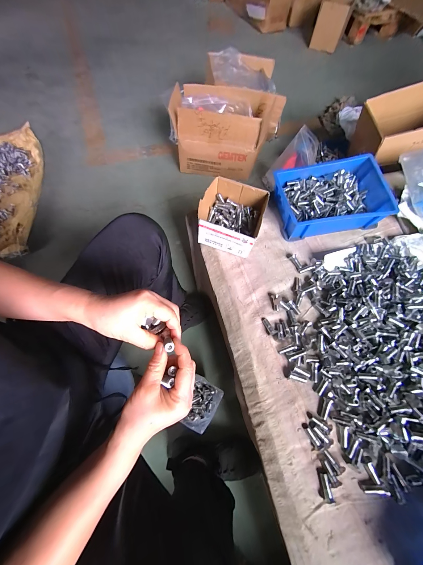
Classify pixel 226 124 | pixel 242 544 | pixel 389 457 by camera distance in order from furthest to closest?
pixel 226 124 → pixel 242 544 → pixel 389 457

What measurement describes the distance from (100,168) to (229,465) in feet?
4.435

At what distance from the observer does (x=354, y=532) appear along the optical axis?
32.7cm

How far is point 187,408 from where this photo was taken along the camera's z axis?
236mm

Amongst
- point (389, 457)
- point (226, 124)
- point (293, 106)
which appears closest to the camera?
point (389, 457)

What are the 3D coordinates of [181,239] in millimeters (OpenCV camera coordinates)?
(-126, -179, 897)

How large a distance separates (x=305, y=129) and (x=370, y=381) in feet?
2.982

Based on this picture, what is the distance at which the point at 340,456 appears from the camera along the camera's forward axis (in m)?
0.370

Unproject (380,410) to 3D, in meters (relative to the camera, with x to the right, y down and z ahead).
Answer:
(0.301, 0.228, 0.382)

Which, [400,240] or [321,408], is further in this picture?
[400,240]

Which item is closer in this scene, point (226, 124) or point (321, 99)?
point (226, 124)

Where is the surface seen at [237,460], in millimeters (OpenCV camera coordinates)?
(66, 453, 544)

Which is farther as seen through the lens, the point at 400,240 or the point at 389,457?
the point at 400,240

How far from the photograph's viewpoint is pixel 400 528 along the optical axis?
13.04 inches

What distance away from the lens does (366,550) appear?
1.049ft

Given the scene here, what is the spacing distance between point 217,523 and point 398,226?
32.18 inches

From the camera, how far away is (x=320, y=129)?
1.287 meters

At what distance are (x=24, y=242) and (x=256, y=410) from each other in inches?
40.12

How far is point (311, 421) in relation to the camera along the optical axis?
1.250 ft

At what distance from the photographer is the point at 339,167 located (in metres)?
0.550

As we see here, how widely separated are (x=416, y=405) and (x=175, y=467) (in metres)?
0.508

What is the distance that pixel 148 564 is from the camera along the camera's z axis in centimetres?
38.3

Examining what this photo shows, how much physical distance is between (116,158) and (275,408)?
4.308ft
